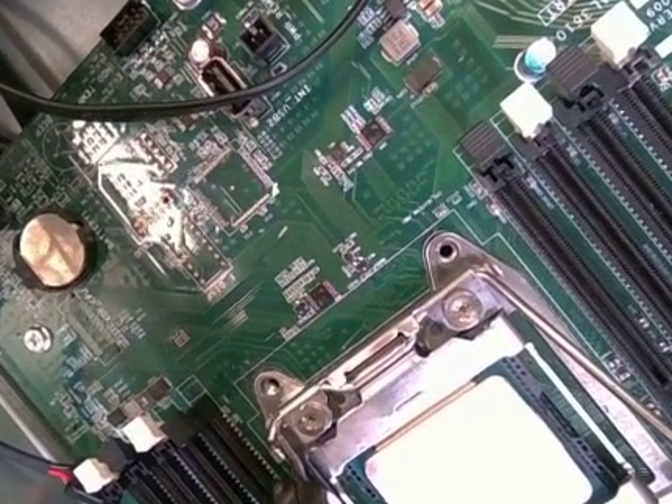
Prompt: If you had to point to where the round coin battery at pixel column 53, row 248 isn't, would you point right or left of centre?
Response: Right.

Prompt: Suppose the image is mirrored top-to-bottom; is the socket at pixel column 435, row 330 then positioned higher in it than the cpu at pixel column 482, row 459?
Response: No.

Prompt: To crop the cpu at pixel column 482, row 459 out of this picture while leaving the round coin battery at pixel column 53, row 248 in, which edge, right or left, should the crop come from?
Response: Right.

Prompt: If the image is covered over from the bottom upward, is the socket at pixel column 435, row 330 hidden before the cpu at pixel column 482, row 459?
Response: No.

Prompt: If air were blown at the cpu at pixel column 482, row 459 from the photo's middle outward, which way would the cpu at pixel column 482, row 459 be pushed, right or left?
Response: Right.

